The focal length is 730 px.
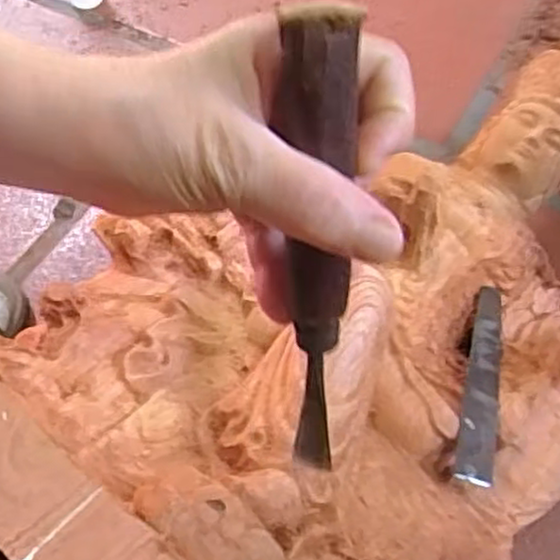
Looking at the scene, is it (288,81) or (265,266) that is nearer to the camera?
(288,81)

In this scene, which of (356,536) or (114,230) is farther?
(114,230)

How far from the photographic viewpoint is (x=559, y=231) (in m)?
0.603

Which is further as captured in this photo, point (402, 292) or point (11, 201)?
point (11, 201)

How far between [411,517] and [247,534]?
10.1 centimetres

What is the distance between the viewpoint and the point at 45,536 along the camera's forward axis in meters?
0.253

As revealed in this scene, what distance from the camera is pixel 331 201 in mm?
216

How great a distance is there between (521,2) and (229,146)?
2.085 ft

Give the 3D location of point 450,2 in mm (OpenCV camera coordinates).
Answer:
(172, -281, 741)

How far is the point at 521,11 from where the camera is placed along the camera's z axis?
73.1 centimetres

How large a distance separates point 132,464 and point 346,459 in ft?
0.308

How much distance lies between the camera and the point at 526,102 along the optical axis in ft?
1.722

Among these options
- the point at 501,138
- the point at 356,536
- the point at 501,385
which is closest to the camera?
the point at 356,536

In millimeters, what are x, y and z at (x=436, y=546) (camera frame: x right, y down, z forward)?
(69, 117, 326)

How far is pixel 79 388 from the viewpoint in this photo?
33.7 centimetres

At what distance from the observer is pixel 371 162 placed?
23.6 centimetres

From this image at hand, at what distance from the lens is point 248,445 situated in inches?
12.32

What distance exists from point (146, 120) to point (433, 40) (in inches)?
22.02

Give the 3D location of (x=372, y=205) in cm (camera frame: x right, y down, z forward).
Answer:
(2.8, -2.2, 22.1)

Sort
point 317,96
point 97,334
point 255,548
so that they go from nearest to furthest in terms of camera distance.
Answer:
point 317,96 → point 255,548 → point 97,334

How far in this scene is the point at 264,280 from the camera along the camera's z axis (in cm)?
26.6

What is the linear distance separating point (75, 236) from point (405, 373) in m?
0.339

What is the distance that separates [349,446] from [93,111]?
0.620 feet
